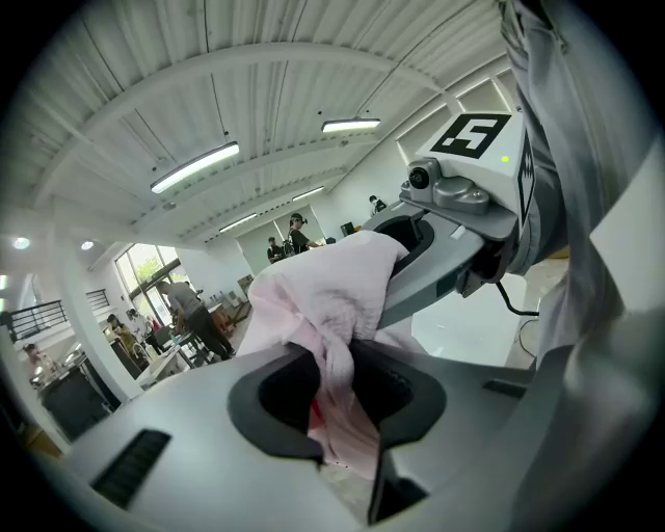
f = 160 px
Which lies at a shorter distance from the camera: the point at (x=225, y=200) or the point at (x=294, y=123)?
point at (x=294, y=123)
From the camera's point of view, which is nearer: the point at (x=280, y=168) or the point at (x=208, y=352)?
point at (x=208, y=352)
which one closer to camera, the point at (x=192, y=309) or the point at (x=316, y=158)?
point at (x=192, y=309)
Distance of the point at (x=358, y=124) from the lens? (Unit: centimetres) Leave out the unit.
204
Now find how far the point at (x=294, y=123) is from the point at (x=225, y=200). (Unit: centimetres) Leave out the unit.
240
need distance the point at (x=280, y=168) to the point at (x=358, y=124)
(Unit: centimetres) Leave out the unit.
195
